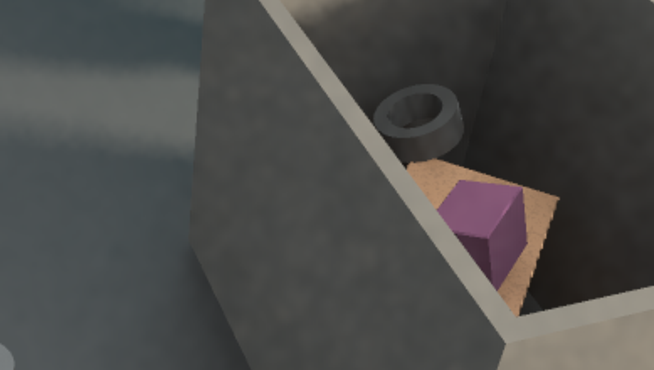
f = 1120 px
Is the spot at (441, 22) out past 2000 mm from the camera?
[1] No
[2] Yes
1

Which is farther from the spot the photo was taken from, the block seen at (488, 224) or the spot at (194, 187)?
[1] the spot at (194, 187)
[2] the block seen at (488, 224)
1

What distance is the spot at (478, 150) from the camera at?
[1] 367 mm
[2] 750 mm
2

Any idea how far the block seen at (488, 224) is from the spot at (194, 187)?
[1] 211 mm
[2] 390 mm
1

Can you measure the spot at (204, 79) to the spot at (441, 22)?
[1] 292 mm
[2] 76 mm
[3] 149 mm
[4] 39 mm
3

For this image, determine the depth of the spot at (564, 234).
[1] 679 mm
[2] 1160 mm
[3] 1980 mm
1

